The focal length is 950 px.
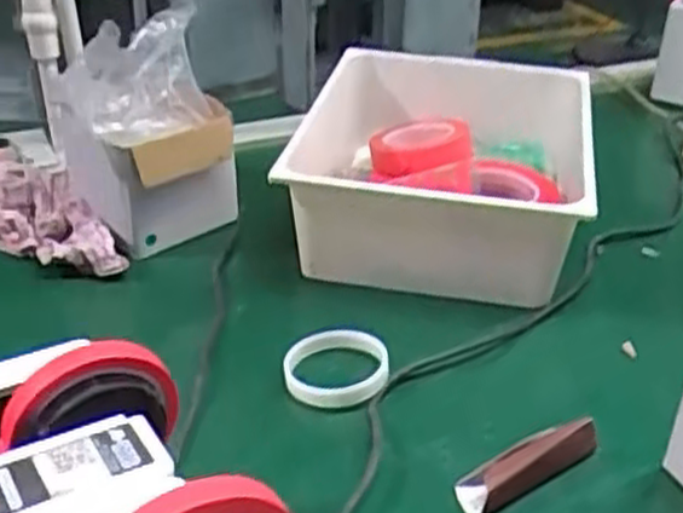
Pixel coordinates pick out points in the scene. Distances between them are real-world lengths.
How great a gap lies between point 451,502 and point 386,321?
0.195 metres

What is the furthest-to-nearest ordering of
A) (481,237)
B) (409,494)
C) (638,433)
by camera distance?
(481,237)
(638,433)
(409,494)

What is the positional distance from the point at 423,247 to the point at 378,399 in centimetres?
17.0

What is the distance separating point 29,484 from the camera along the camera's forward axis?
47.3 cm

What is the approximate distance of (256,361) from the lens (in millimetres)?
757

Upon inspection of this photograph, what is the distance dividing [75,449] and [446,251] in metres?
0.448

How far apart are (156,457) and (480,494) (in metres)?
0.265

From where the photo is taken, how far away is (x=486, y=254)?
2.811 feet

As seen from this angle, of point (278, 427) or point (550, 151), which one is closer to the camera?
point (278, 427)

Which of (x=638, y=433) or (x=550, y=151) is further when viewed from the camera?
(x=550, y=151)

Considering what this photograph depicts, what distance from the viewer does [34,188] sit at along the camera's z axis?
100.2cm

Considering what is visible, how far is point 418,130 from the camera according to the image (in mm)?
1109

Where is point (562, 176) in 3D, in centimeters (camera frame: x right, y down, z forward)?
(24.8, -9.0, 106.3)

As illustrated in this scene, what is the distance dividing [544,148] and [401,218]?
1.006 ft

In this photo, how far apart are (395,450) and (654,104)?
2.845ft

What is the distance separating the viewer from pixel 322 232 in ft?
2.806

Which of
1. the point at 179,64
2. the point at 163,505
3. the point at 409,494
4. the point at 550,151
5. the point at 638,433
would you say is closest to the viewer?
the point at 163,505

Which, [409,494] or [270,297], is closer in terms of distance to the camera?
[409,494]

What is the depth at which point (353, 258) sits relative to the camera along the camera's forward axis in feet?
2.807

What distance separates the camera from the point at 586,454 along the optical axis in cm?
70.5

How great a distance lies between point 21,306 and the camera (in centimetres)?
103.5

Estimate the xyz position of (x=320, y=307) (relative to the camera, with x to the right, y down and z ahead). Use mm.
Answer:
(-18, 45, 838)

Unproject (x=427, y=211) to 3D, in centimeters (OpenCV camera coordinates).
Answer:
(7.7, -4.0, 84.8)
